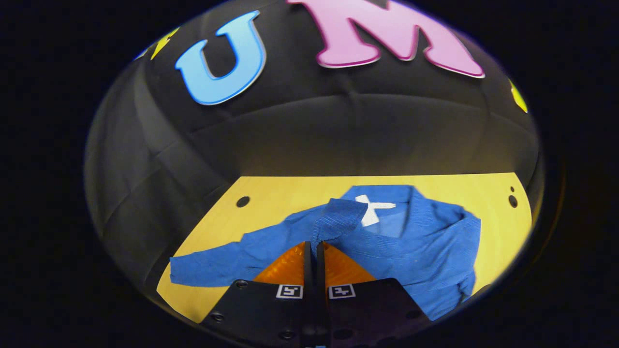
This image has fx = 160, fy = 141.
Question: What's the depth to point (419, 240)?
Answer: Point (419, 240) sits about 19.1 centimeters away.

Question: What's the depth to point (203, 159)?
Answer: Point (203, 159) sits about 51.1 centimeters away.

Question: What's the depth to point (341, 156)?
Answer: Point (341, 156) sits about 38.5 centimeters away.

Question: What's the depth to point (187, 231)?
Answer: Point (187, 231) sits about 65.7 centimeters away.

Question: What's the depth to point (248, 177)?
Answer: Point (248, 177) sits about 57.9 centimeters away.

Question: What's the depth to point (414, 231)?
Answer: Point (414, 231) sits about 21.5 centimeters away.

